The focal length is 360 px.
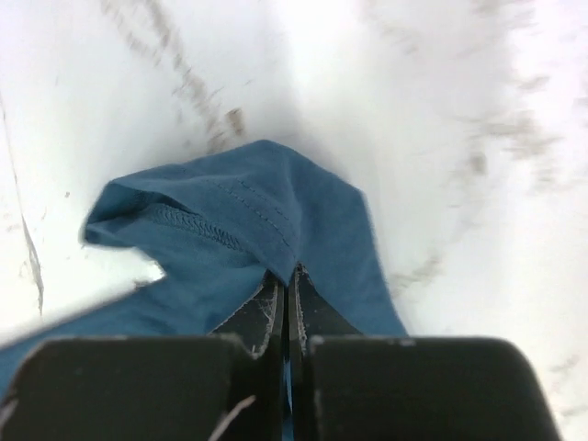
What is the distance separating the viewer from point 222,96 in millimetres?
178

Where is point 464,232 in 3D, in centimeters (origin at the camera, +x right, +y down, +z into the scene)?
(9.5, 0.6, 19.8)

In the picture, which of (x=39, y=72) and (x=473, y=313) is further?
(x=473, y=313)

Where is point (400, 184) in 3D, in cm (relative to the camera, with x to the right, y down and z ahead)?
(5.7, -2.0, 19.1)

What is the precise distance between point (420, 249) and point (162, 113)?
0.154m

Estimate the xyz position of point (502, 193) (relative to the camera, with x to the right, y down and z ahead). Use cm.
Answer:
(11.5, -1.5, 19.5)

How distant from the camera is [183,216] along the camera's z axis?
0.545 feet

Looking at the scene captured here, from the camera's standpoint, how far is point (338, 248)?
0.603ft

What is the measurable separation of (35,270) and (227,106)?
0.134 meters

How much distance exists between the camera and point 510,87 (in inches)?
7.30

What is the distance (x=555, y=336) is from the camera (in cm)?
21.3

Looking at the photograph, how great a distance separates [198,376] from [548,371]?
0.855 ft

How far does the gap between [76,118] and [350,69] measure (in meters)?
0.139

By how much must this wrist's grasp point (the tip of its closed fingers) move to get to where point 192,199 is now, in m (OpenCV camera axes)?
(-0.040, -0.030, 0.003)

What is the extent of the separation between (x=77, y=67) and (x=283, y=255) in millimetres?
138

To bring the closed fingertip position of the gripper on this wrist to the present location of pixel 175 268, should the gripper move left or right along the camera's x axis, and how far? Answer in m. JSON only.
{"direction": "left", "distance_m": 0.058}

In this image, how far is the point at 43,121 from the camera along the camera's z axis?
176 millimetres

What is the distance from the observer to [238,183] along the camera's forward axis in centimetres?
15.2

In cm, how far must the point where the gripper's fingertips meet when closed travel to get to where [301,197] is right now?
4.0

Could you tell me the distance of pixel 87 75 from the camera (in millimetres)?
173

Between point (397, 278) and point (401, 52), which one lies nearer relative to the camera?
point (401, 52)

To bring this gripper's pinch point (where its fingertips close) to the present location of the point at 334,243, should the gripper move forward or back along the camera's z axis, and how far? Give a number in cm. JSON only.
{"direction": "forward", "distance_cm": 3.4}

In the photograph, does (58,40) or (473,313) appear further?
(473,313)

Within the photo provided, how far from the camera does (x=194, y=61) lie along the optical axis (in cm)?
17.5

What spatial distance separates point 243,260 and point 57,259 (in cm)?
10.5
